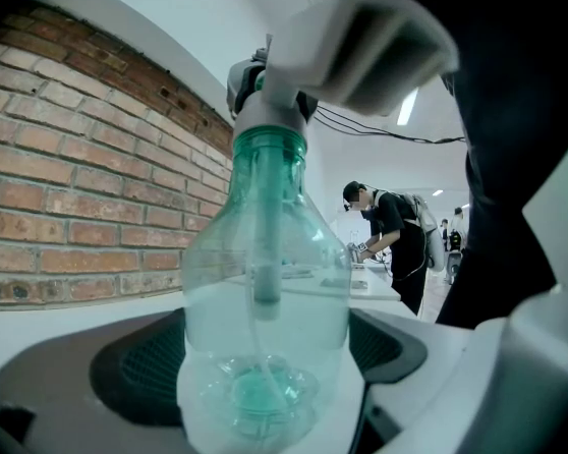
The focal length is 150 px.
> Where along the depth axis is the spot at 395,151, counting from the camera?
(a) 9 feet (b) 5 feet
(a) 9 feet
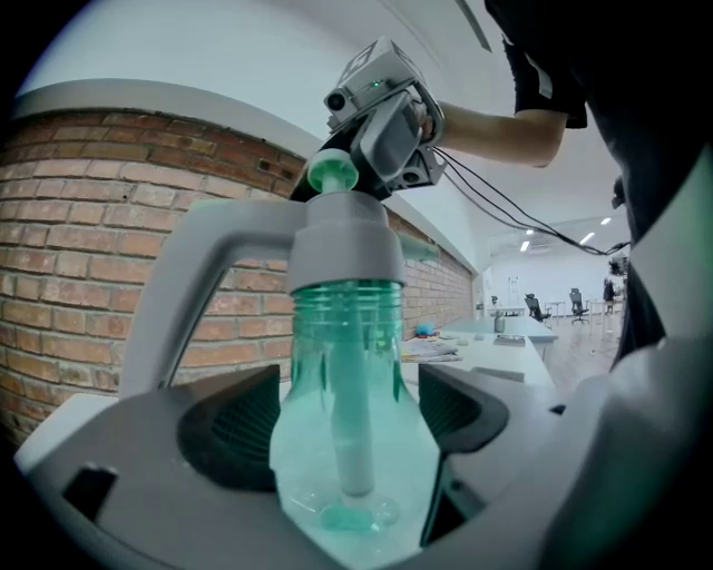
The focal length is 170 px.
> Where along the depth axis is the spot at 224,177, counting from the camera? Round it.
1 foot
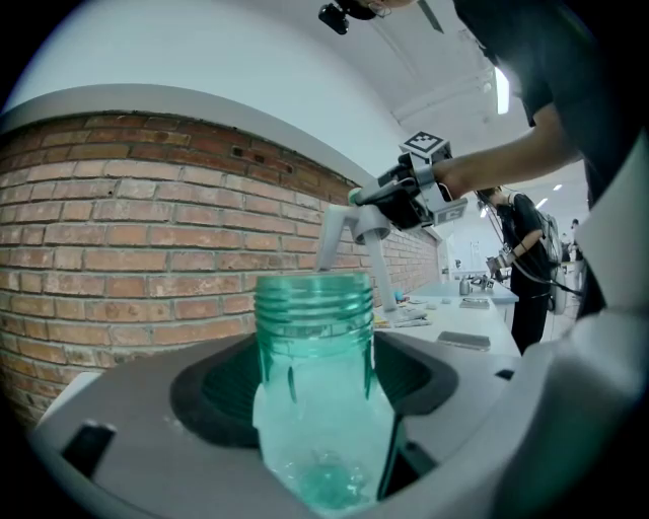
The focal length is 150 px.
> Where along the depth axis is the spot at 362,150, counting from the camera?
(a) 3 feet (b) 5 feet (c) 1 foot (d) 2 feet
(d) 2 feet
